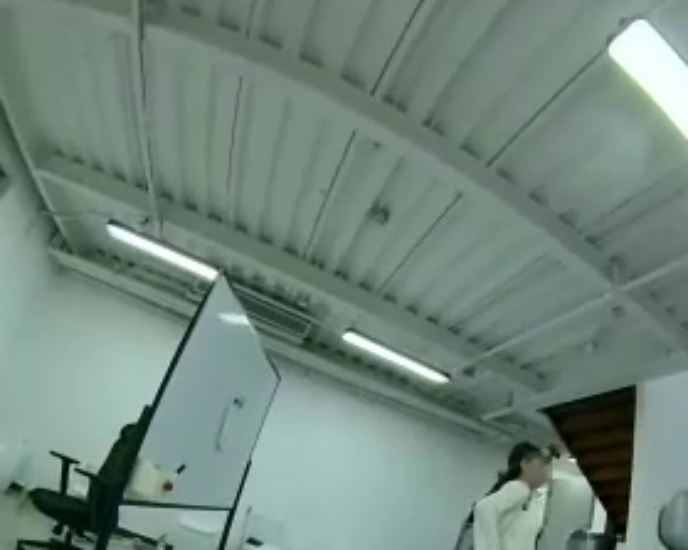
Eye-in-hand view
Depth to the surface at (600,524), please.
about 3489 mm
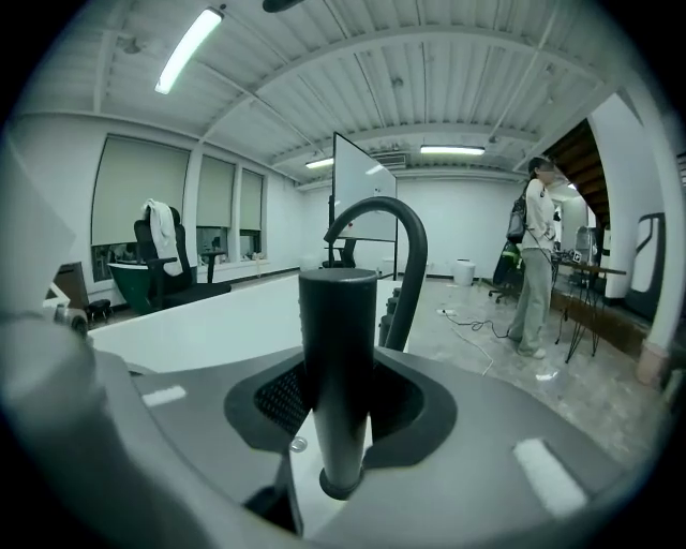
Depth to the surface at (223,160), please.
about 2525 mm
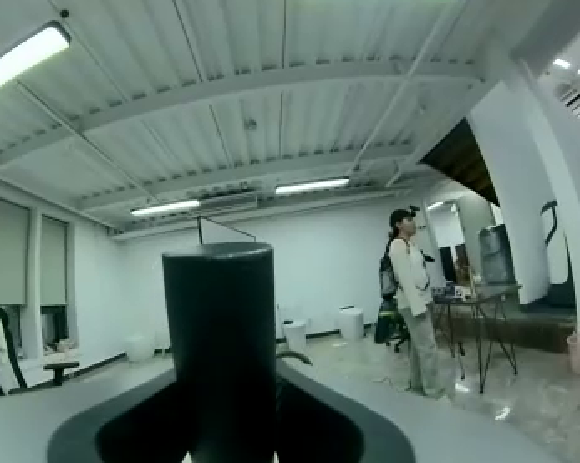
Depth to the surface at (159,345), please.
about 4304 mm
